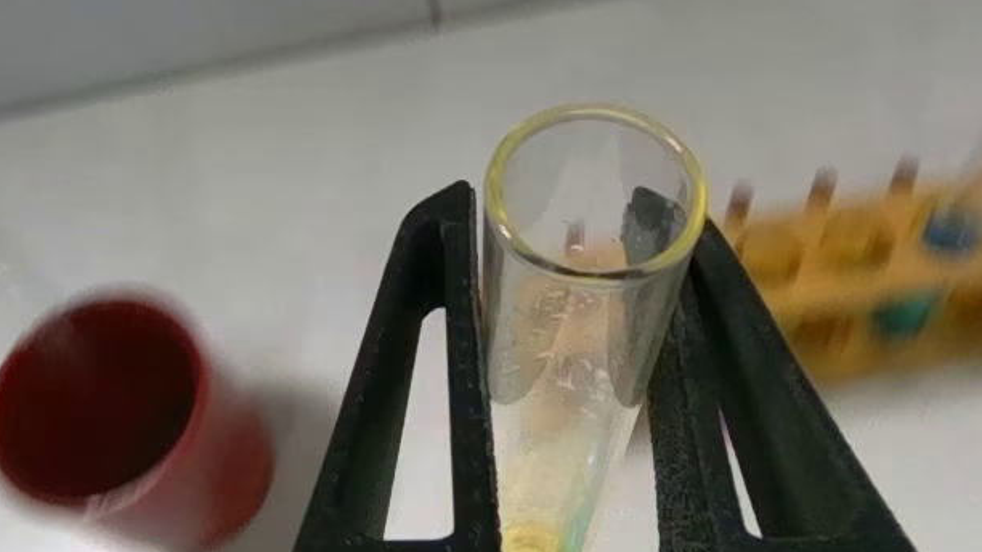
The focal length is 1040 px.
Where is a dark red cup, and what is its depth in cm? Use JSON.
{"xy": [129, 442], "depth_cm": 42.7}
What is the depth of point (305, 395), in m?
0.446
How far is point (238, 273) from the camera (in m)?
0.481
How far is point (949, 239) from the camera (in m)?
0.335
